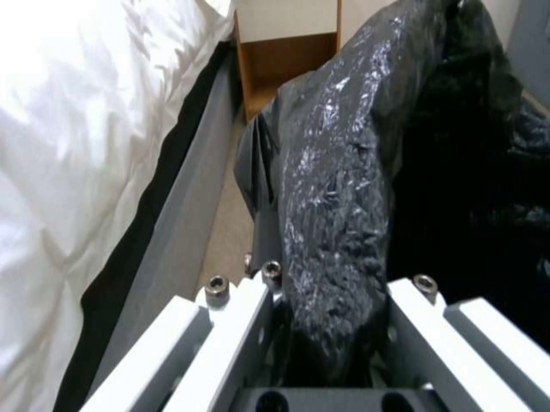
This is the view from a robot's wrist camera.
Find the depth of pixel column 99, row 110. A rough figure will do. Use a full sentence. Relative to the camera, pixel column 99, row 110 sits at a depth of 351 millimeters.
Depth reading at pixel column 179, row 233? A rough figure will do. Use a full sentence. Pixel column 179, row 233 lies at roughly 638 millimeters from the camera.
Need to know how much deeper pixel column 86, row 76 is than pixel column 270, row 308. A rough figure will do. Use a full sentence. Along the viewing axis, pixel column 86, row 76 lies beyond pixel column 270, row 308 by 252 millimeters.
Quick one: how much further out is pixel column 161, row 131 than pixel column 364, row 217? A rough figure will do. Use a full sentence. The offset in depth of pixel column 161, row 131 relative to pixel column 364, row 217 is 454 millimeters.
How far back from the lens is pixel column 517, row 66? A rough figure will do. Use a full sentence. Pixel column 517, row 66 is at a depth of 1232 millimeters.
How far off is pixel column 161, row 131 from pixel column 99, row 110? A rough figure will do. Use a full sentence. The real-world distance between pixel column 99, row 110 and pixel column 161, row 131 is approximately 189 millimeters.
